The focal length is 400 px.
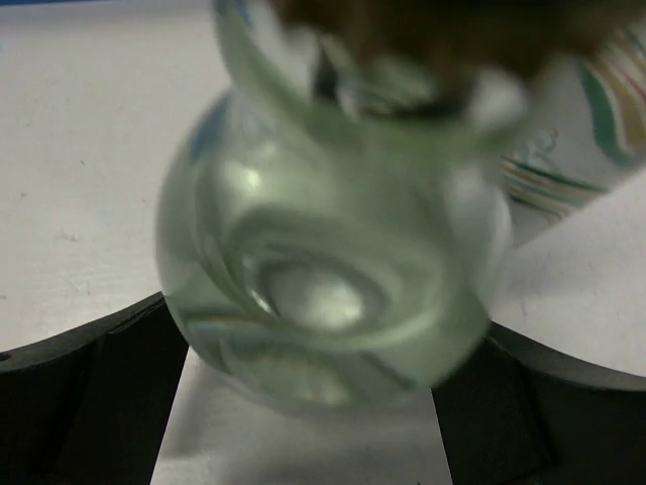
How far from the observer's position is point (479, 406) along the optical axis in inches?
3.60

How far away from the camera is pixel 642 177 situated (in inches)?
8.62

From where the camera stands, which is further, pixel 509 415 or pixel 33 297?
pixel 33 297

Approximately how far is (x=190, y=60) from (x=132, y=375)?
181 mm

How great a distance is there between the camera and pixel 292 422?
16.0cm

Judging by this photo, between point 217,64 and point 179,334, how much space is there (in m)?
0.156

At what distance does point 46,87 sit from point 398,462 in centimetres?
24.7

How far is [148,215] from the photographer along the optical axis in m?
0.185

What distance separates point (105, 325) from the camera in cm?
9.8

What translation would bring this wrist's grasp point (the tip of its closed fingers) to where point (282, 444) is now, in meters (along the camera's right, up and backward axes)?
(-0.010, -0.062, -0.008)

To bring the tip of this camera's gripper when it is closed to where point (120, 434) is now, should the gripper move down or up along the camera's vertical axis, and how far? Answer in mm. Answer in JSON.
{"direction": "down", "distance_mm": 29}

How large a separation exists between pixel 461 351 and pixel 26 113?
0.228m

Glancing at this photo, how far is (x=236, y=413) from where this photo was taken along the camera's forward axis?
160 millimetres

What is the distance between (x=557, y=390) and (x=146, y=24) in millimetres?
259

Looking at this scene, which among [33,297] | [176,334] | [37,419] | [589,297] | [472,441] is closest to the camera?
[37,419]

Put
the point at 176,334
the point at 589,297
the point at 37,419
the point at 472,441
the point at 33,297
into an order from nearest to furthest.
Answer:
the point at 37,419, the point at 472,441, the point at 176,334, the point at 33,297, the point at 589,297

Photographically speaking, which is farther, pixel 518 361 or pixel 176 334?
pixel 176 334

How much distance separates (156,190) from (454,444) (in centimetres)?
16.3

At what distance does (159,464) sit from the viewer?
151 millimetres

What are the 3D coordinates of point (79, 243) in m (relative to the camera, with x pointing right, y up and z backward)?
(-0.110, 0.001, -0.178)

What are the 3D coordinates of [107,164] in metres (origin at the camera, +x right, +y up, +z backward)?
(-0.105, 0.040, -0.192)

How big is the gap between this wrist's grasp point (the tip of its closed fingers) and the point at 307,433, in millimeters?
60

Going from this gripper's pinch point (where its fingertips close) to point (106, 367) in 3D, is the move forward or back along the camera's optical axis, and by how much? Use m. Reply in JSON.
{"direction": "back", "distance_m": 0.061}

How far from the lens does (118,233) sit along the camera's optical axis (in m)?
0.181

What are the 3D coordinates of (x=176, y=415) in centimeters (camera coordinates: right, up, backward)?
(-5.8, -6.8, -15.7)

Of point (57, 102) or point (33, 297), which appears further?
point (57, 102)

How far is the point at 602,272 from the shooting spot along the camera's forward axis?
0.197m
